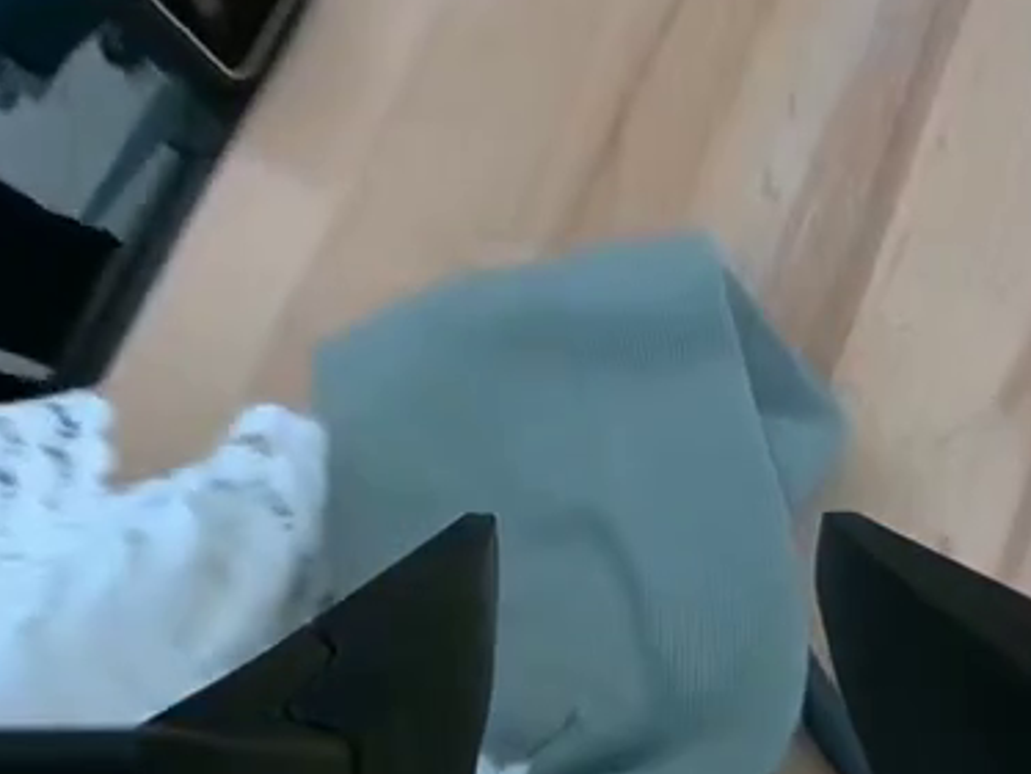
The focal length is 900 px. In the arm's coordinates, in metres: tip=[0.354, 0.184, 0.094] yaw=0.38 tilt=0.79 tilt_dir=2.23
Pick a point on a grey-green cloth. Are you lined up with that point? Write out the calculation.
Grey-green cloth: pixel (594, 530)
Going straight down, the gripper lands at: (720, 621)
Gap right in the image ≈ -0.023 m
Gap up in the image ≈ 0.018 m
Image right, in the arm's axes = (cos(yaw), sin(yaw)) = (cos(0.38), sin(0.38)) = (0.929, 0.371)
Image up, in the arm's axes = (-sin(yaw), cos(yaw)) = (-0.371, 0.929)
Move = gap right · image right + gap up · image up = -0.023 · (0.929, 0.371) + 0.018 · (-0.371, 0.929) = (-0.028, 0.008) m
New position = tip + move = (0.354, 0.184) + (-0.028, 0.008) = (0.326, 0.192) m
Distance to move = √((-0.028)² + 0.008²) = 0.029 m
Lined up (within 0.02 m)? 0.029 ≥ 0.02, so no
